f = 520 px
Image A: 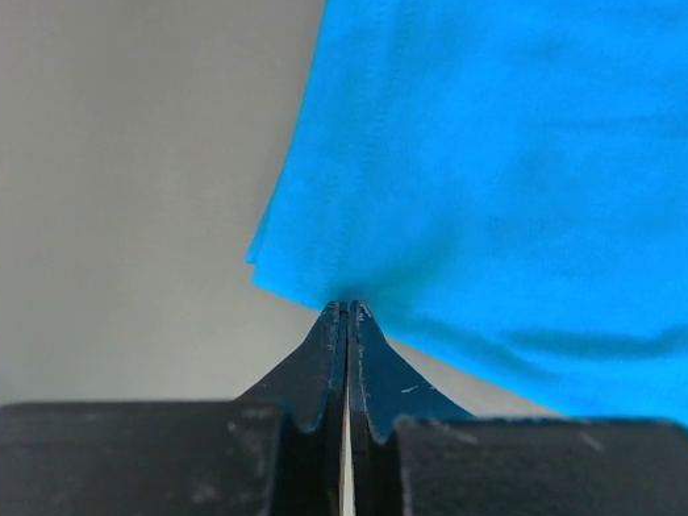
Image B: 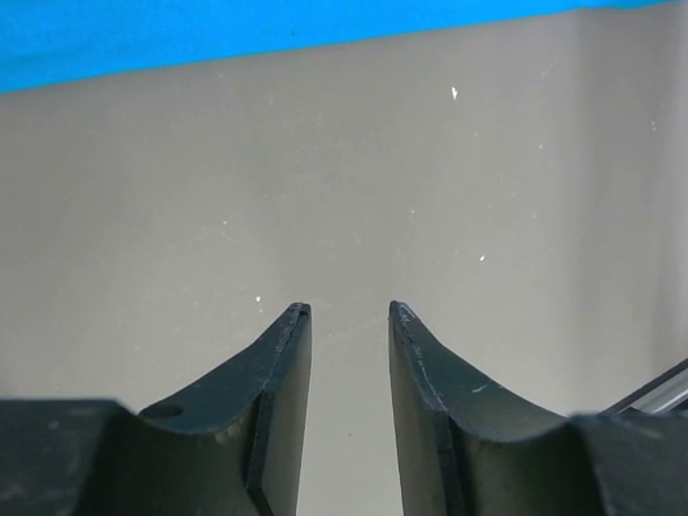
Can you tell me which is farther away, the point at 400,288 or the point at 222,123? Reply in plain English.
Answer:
Depth comparison of the point at 400,288 and the point at 222,123: the farther is the point at 400,288.
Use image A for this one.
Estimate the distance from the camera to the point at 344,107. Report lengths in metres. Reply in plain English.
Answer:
Measured from the camera, the point at 344,107 is 0.132 m away.
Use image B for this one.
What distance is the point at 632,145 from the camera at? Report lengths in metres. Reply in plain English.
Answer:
In camera coordinates, the point at 632,145 has a depth of 0.361 m.
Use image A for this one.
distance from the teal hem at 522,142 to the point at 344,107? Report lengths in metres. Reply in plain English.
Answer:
The point at 344,107 lies at a distance from the teal hem at 522,142 of about 0.047 m.
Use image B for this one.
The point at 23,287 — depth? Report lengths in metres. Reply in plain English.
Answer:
The photo places the point at 23,287 at a depth of 0.218 m.
